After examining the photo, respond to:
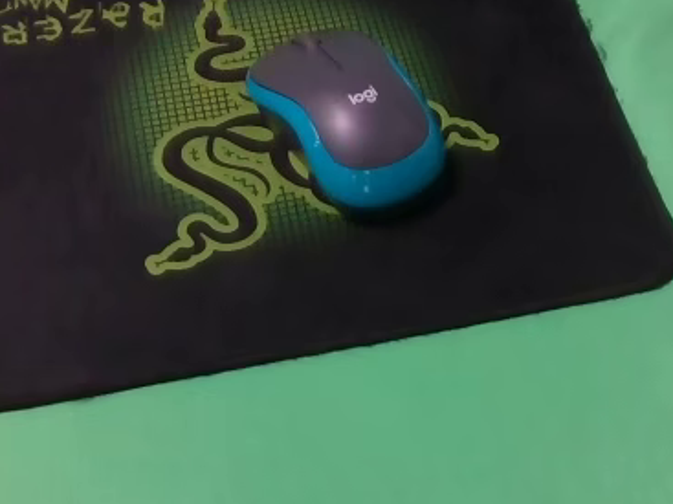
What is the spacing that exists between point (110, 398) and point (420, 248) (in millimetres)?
129

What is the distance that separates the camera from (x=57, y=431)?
38.8 centimetres

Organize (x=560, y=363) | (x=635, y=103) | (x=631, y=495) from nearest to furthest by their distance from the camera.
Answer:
(x=631, y=495)
(x=560, y=363)
(x=635, y=103)

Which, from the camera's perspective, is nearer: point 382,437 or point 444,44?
point 382,437

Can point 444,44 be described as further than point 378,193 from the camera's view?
Yes

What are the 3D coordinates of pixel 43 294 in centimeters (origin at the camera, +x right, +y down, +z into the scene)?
(-10.9, 1.6, 42.1)

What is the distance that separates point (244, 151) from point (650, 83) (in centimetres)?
17.5

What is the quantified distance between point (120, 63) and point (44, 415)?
0.553 ft

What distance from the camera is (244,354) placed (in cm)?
40.3

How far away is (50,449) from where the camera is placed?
38.4 cm

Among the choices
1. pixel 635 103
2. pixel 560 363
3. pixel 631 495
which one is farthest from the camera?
pixel 635 103

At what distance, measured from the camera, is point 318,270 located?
424mm

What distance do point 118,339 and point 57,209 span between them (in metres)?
0.07

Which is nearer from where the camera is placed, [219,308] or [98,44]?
[219,308]

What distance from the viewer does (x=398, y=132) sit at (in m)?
0.42

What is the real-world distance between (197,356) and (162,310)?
0.02m

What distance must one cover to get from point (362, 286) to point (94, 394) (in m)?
0.10

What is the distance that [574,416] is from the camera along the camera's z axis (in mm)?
387

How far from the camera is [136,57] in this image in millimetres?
490

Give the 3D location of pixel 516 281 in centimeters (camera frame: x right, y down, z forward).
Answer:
(6.8, 1.1, 41.9)

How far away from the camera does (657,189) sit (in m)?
0.44

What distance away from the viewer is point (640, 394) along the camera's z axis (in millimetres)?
391

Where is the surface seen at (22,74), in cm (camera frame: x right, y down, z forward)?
(-13.3, -7.5, 48.6)
